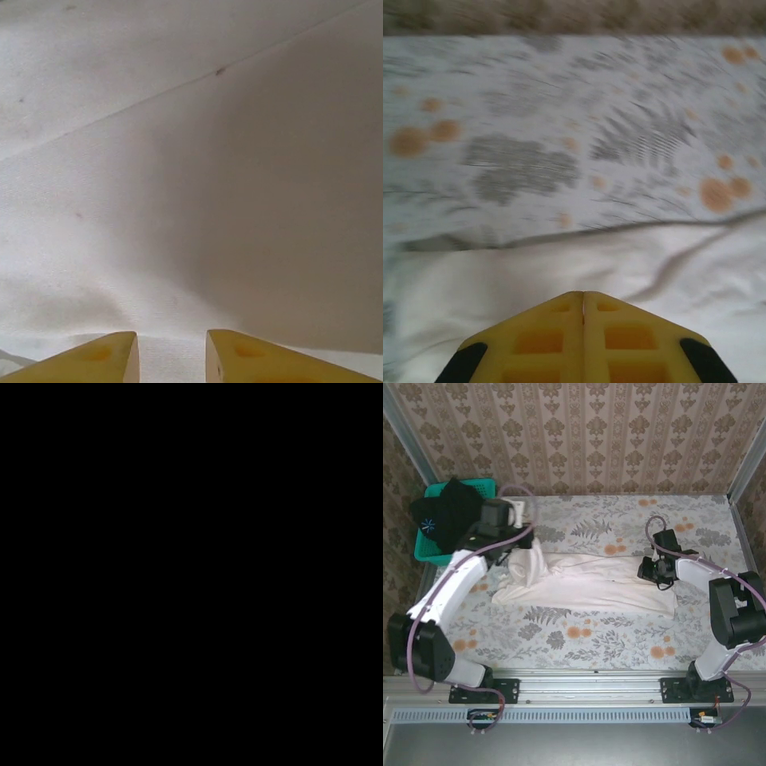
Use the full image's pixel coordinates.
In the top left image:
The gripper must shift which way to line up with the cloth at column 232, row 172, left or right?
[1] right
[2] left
1
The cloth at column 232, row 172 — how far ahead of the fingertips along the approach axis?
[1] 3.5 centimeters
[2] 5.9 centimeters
1
